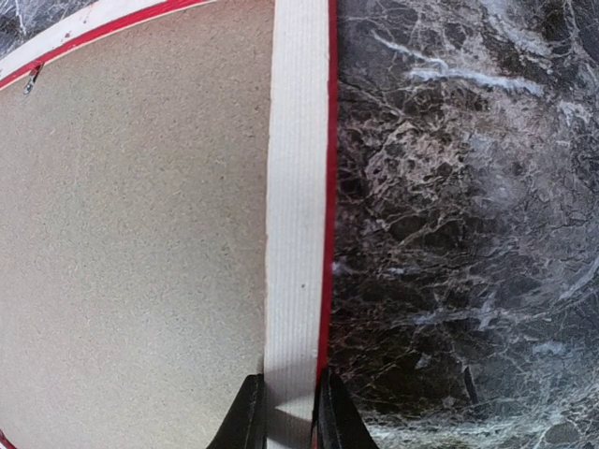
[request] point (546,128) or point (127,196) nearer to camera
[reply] Point (546,128), it seems.
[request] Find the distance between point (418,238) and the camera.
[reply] It's roughly 0.092 meters from the lens.
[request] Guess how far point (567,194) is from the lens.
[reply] About 0.077 meters from the camera.
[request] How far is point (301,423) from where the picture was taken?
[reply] Roughly 0.082 meters from the viewpoint.
